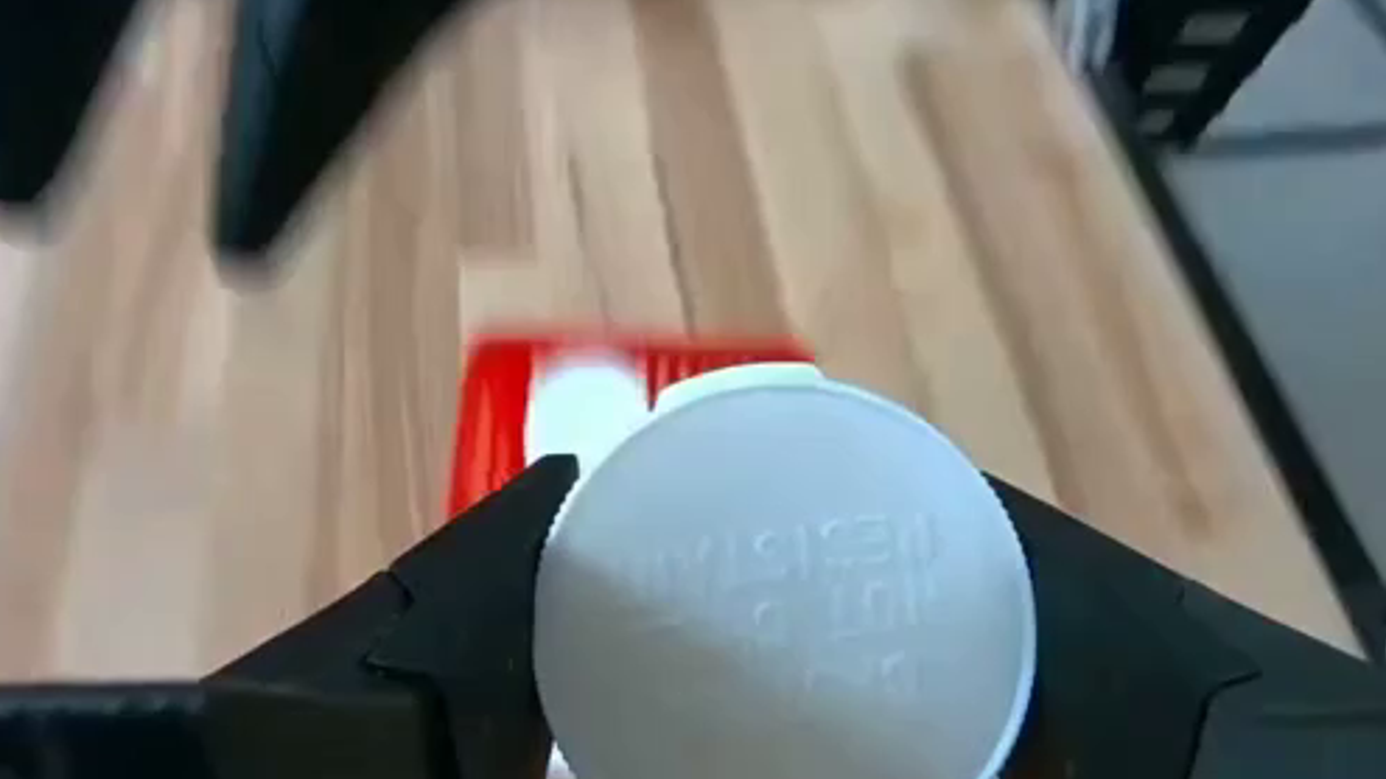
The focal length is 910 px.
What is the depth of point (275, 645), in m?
0.063
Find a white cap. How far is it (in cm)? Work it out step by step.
Pixel: (782, 654)
Edge pixels: (536, 608), (1031, 608)
Apparent size = 1031 - 536 = 495 px
True size ≈ 4.4 cm
Depth = focal length * true size / apparent size = 910 * 4.4 / 495 = 8.1 cm
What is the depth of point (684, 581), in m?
0.079
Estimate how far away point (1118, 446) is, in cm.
35.8
